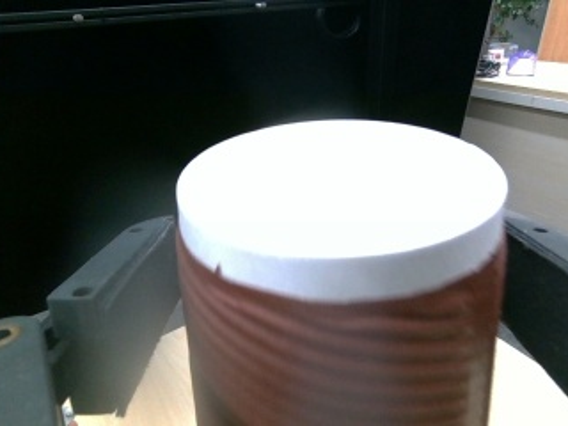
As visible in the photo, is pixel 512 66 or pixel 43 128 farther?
pixel 512 66

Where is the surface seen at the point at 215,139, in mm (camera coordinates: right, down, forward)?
(-222, -242, 1272)

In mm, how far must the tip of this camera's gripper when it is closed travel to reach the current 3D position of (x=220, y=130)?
1208

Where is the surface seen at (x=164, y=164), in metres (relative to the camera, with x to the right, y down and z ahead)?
(-0.376, -0.154, 1.226)

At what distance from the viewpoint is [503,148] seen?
1.55 meters

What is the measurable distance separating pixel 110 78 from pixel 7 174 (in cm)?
37.3

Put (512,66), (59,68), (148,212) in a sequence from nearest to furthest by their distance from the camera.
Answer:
(59,68)
(148,212)
(512,66)

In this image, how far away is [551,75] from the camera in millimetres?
1543

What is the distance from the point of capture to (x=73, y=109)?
1.05 m

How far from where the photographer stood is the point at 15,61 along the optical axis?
95.4 cm

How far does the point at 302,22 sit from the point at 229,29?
222 millimetres

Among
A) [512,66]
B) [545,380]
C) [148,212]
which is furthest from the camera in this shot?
[512,66]

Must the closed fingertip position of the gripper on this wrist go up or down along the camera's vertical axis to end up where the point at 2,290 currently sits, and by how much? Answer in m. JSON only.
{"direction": "down", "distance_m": 0.222}

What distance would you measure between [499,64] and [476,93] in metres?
0.23

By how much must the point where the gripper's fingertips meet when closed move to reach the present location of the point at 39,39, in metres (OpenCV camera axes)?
(-0.611, -0.432, 0.847)

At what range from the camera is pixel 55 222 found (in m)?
1.15

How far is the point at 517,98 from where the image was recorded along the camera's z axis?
1386 mm

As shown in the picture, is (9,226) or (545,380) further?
(9,226)

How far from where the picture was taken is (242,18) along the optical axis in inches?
44.86

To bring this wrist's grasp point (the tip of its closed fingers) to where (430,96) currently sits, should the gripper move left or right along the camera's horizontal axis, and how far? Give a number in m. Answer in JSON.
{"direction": "right", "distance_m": 0.447}

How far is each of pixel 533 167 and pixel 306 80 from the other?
969 millimetres

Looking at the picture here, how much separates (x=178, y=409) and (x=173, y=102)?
929mm

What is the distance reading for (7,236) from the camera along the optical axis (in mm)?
1104

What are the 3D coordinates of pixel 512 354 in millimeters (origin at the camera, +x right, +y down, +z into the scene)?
(303, 187, 500)

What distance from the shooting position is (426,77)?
1157 mm

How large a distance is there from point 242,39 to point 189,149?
0.38m

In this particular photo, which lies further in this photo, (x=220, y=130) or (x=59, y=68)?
(x=220, y=130)
